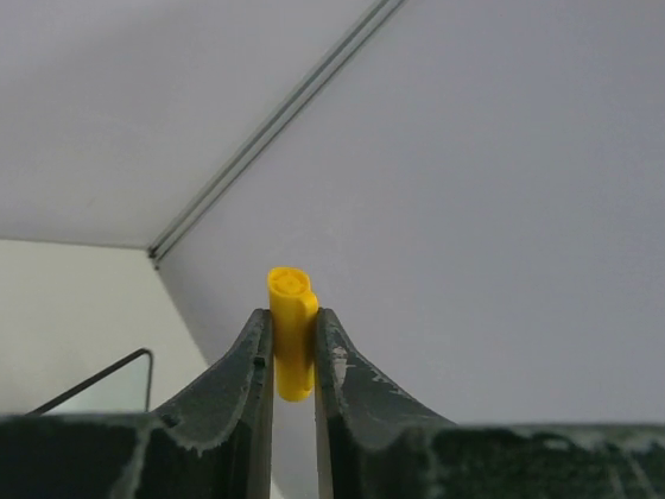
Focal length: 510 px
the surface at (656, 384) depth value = 26.3 inches
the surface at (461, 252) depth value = 30.7 inches
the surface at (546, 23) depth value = 29.1 inches
